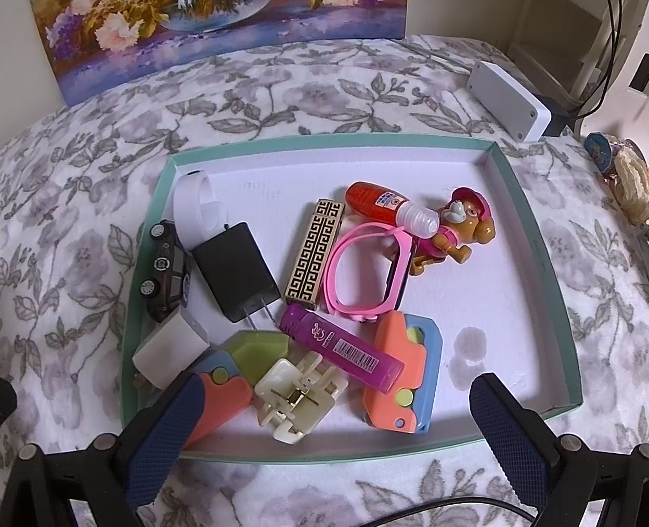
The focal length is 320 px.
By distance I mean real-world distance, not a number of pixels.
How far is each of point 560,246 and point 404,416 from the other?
0.21m

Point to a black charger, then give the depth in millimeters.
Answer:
(235, 271), 192 millimeters

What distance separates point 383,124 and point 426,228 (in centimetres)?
16.5

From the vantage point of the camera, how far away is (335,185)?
10.10 inches

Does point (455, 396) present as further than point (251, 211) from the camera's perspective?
No

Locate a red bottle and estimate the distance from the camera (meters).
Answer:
(389, 206), 0.201 meters

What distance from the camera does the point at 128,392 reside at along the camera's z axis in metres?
0.16

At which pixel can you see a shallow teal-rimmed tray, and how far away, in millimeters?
(532, 221), 209 millimeters

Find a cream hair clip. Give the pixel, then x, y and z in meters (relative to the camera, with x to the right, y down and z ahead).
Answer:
(300,395), at (-0.012, 0.064, 0.145)

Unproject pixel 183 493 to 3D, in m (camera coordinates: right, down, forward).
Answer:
(-0.094, 0.148, 0.153)

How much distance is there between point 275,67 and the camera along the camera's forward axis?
34.9cm

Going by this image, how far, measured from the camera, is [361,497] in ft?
0.50

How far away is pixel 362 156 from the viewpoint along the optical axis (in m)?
0.27

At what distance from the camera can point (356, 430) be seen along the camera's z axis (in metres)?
0.17

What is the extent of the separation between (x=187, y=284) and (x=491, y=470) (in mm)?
242

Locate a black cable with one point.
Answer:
(405, 514)

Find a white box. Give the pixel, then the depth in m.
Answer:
(508,99), 0.280 m

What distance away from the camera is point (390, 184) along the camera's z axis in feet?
0.84

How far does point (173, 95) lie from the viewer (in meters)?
0.35

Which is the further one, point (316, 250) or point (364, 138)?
point (364, 138)

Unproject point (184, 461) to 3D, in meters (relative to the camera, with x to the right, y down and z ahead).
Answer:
(-0.092, 0.127, 0.164)

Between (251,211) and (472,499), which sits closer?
(472,499)

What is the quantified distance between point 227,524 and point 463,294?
224mm
